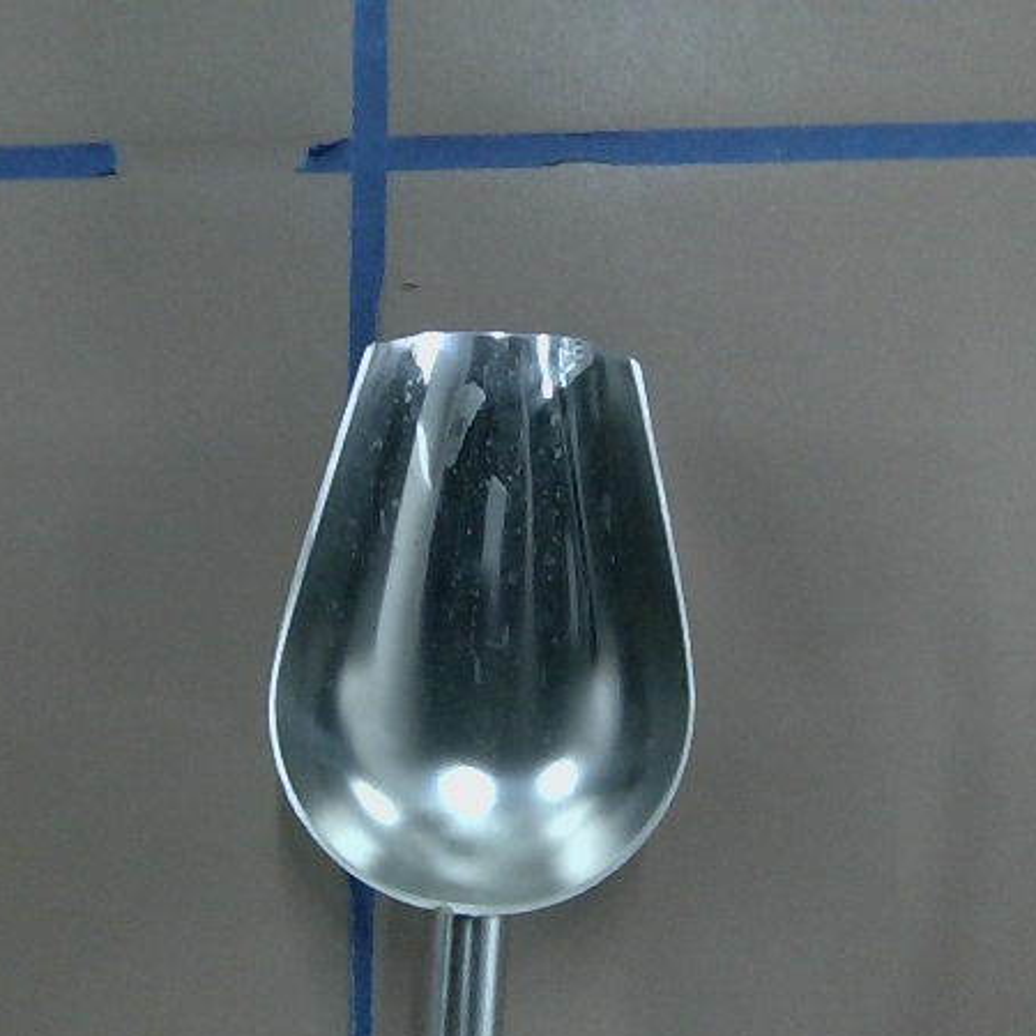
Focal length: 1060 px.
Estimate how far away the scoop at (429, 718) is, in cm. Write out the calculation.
Real size ≈ 10.7 cm
Edge pixels: (270, 718), (691, 718)
Apparent size = 691 - 270 = 421 px
Depth = focal length * real size / apparent size = 1060 * 10.7 / 421 = 26.9 cm
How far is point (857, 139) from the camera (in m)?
0.29
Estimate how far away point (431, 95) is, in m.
0.30
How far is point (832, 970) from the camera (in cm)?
28.0
